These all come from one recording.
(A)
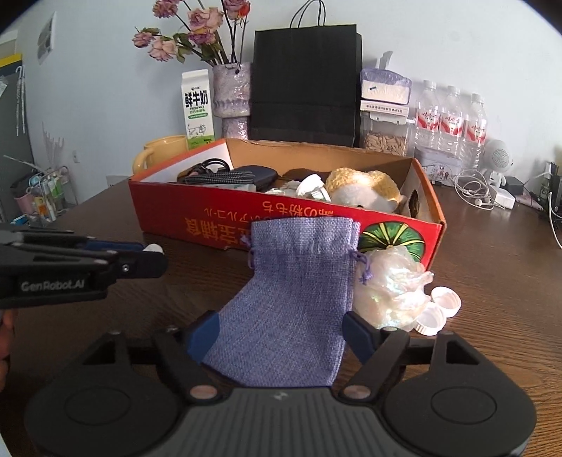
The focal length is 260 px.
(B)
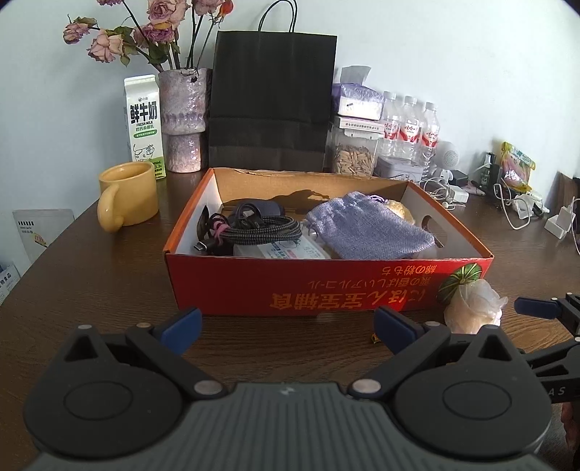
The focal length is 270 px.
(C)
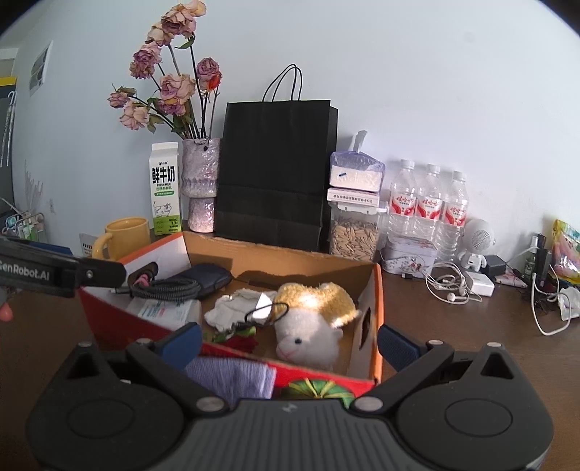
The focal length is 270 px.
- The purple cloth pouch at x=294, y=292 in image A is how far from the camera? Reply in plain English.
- Somewhere near 7.9 inches.
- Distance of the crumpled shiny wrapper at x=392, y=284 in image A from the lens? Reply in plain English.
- That's 5.9 inches.
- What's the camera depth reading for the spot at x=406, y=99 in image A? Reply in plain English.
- Roughly 16.5 inches from the viewpoint.
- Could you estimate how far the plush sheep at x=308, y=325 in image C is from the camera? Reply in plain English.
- 10.4 inches.
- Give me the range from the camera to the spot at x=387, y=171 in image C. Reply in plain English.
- It's about 22.7 inches away.
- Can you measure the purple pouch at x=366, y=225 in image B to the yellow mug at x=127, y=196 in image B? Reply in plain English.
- Around 13.1 inches.
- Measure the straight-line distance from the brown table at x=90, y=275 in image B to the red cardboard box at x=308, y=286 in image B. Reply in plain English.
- Just about 10.4 inches.
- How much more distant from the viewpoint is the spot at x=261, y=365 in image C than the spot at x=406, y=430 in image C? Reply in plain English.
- Roughly 5.1 inches.
